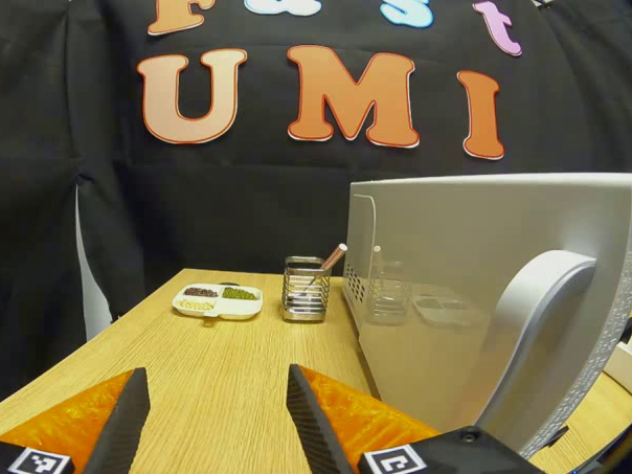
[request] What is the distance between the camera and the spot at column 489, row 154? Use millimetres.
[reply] 901 mm
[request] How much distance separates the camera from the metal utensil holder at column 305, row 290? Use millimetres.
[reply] 583 mm
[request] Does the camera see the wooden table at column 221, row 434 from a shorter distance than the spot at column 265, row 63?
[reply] Yes
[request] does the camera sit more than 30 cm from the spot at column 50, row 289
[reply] Yes
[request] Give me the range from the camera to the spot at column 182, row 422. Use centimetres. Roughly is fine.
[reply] 26 cm
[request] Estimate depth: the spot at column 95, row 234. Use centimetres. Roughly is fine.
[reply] 85 cm
